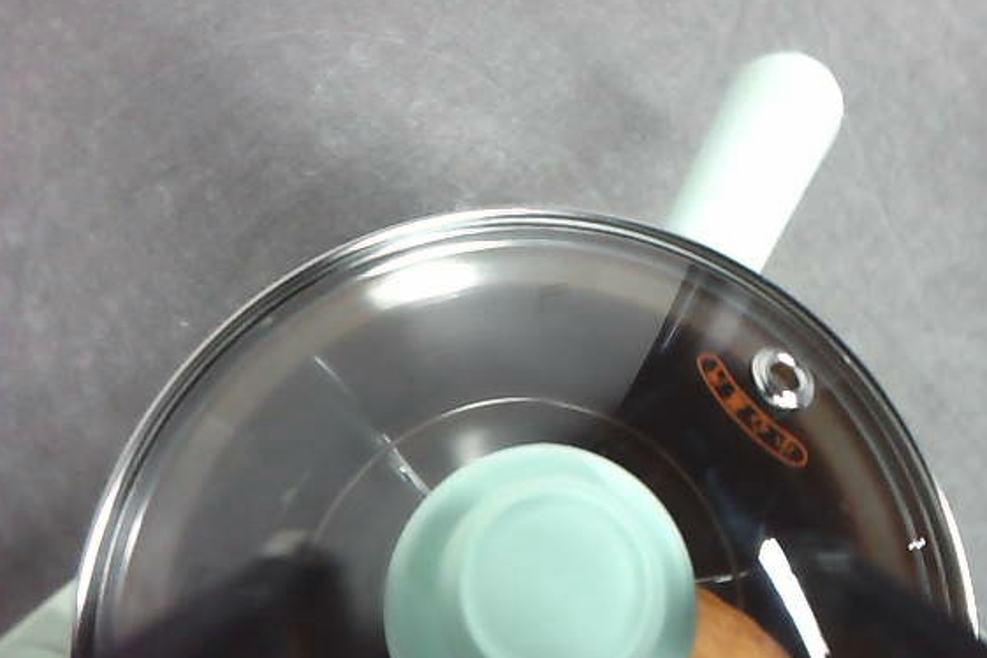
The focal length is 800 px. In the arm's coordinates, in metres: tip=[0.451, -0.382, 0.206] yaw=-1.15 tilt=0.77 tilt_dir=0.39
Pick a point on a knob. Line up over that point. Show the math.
Knob: at (541, 604)
Where the gripper would land: (559, 562)
Offset right in the picture ≈ -0.003 m
Offset up in the picture ≈ -0.009 m
Picture right, in the arm's axes = (cos(yaw), sin(yaw)) = (cos(-1.15), sin(-1.15)) = (0.408, -0.913)
Picture up, in the arm's axes = (-sin(yaw), cos(yaw)) = (0.913, 0.408)
Move = offset right × picture right + offset up × picture up = -0.003 × (0.408, -0.913) + (-0.009) × (0.913, 0.408) = (-0.009, -0.001) m
New position = tip + move = (0.451, -0.382) + (-0.009, -0.001) = (0.442, -0.383) m
Distance to move = √((-0.009)² + (-0.001)²) = 0.009 m
Lined up already (within 0.02 m)? 0.009 < 0.02, so yes
